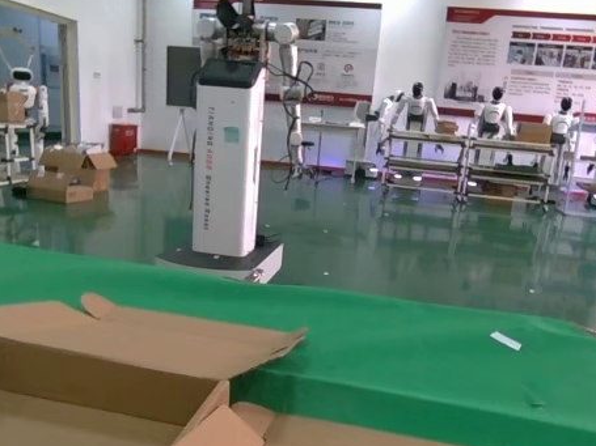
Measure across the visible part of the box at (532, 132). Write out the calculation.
Physical size ≈ 36.8 cm
Edge pixels: (517, 131), (551, 134)
Size in pixels = √((551 − 517)² + (134 − 131)²) = 34 px
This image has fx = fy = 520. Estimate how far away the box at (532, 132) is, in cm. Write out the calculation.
Distance = focal length × physical size / size in pixels = 520 × 36.8 / 34 = 562.8 cm
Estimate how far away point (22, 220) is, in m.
4.048
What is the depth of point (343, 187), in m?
6.136
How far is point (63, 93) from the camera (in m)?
6.109
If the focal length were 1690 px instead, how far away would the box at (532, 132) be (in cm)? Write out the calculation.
Distance = focal length × physical size / size in pixels = 1690 × 36.8 / 34 = 1829.2 cm
